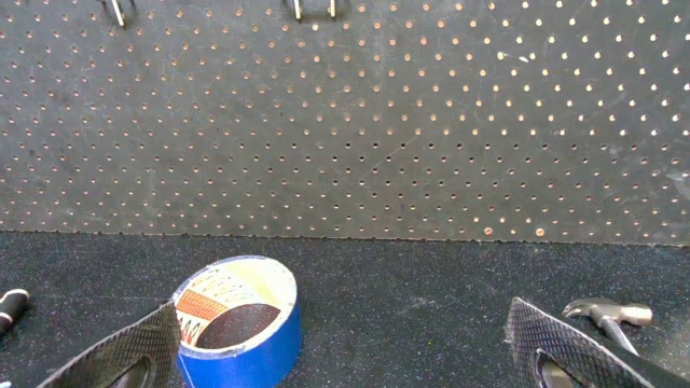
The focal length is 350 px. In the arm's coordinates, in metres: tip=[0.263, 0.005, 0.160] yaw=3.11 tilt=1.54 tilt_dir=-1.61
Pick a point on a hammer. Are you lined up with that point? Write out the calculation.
Hammer: pixel (607, 313)
Where the gripper would land if lowered vertically: below the picture
Gap right in the picture ≈ 0.194 m
Gap up in the picture ≈ 0.117 m
Picture right, in the arm's axes = (cos(yaw), sin(yaw)) = (cos(3.11), sin(3.11)) = (-1.000, 0.032)
Picture up, in the arm's axes = (-sin(yaw), cos(yaw)) = (-0.032, -1.000)
Move = gap right · picture right + gap up · picture up = 0.194 · (-1.000, 0.032) + 0.117 · (-0.032, -1.000) = (-0.198, -0.111) m
New position = tip + move = (0.263, 0.005) + (-0.198, -0.111) = (0.065, -0.106) m
Length of the move = √((-0.198)² + (-0.111)²) = 0.227 m
Lined up (within 0.02 m)? 0.227 ≥ 0.02, so no
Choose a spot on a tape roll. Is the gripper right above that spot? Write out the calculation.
Tape roll: pixel (235, 300)
Where the gripper would land if lowered vertically: below the picture
Gap right in the picture ≈ -0.096 m
Gap up in the picture ≈ 0.141 m
Picture right, in the arm's axes = (cos(yaw), sin(yaw)) = (cos(3.11), sin(3.11)) = (-1.000, 0.032)
Picture up, in the arm's axes = (-sin(yaw), cos(yaw)) = (-0.032, -1.000)
Move = gap right · picture right + gap up · picture up = -0.096 · (-1.000, 0.032) + 0.141 · (-0.032, -1.000) = (0.091, -0.144) m
New position = tip + move = (0.263, 0.005) + (0.091, -0.144) = (0.354, -0.139) m
Length of the move = √(0.091² + (-0.144)²) = 0.170 m
Lined up (within 0.02 m)? 0.170 ≥ 0.02, so no
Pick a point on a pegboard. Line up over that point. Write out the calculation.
Pegboard: pixel (470, 119)
Where the gripper would land if lowered vertically: below the picture
Gap right in the picture ≈ 0.108 m
Gap up in the picture ≈ 0.232 m
Picture right, in the arm's axes = (cos(yaw), sin(yaw)) = (cos(3.11), sin(3.11)) = (-1.000, 0.032)
Picture up, in the arm's axes = (-sin(yaw), cos(yaw)) = (-0.032, -1.000)
Move = gap right · picture right + gap up · picture up = 0.108 · (-1.000, 0.032) + 0.232 · (-0.032, -1.000) = (-0.115, -0.229) m
New position = tip + move = (0.263, 0.005) + (-0.115, -0.229) = (0.148, -0.224) m
Length of the move = √((-0.115)² + (-0.229)²) = 0.256 m
Lined up before the move (within 0.02 m)? 0.256 ≥ 0.02, so no
